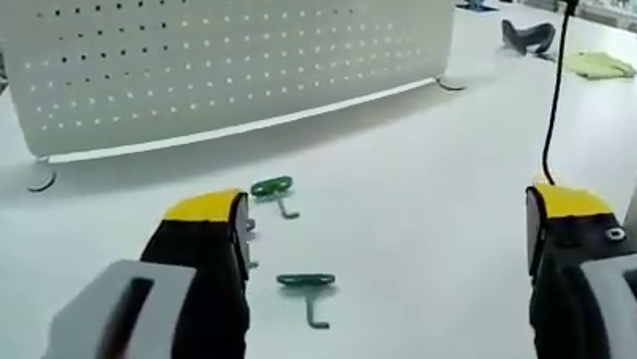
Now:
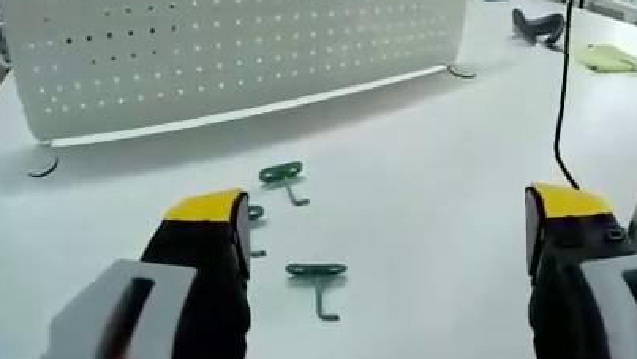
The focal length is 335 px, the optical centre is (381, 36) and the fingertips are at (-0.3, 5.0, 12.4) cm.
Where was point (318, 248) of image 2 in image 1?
[308, 259]
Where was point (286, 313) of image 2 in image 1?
[278, 323]
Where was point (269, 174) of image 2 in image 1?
[260, 189]
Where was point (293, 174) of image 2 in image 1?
[283, 188]
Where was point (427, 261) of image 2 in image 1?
[417, 271]
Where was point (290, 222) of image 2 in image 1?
[281, 234]
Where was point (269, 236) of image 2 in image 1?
[260, 248]
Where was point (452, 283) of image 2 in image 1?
[443, 292]
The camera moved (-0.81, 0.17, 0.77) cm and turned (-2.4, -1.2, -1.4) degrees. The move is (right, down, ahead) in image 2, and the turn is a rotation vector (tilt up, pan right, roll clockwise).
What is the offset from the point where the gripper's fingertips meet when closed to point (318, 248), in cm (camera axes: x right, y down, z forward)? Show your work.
In image 1: (308, 259)
Lens distortion: too large to triangulate
Estimated depth ≈ 22.8 cm
Right of the camera ≈ -5.1 cm
Down from the camera ≈ 17.1 cm
From the fingertips = (right, down, depth) - fingertips = (-5.1, 17.1, 22.8) - (-0.3, 5.0, 12.4) = (-4.8, 12.1, 10.4) cm
Would closing now pinch that exact spot? no
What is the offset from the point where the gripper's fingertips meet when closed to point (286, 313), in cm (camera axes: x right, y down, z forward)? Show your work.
In image 1: (278, 323)
Lens distortion: too large to triangulate
Estimated depth ≈ 16.3 cm
Right of the camera ≈ -6.5 cm
Down from the camera ≈ 18.9 cm
From the fingertips = (right, down, depth) - fingertips = (-6.5, 18.9, 16.3) - (-0.3, 5.0, 12.4) = (-6.2, 13.9, 3.9) cm
Would closing now pinch that exact spot? no
